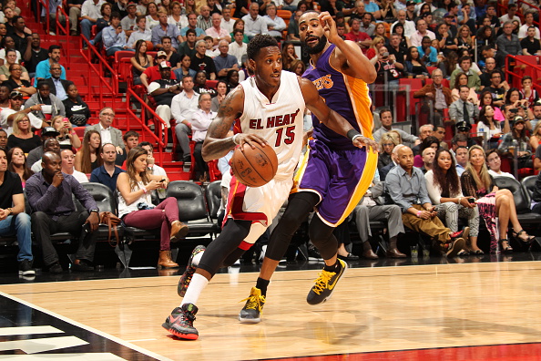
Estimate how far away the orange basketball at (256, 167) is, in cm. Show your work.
Opposite edges: (230, 164), (278, 164)
Real size ≈ 24.9 cm
Size in pixels = 278 - 230 = 48 px
Focal length ≈ 700 px
Depth = focal length * real size / size in pixels = 700 * 24.9 / 48 = 363.1 cm
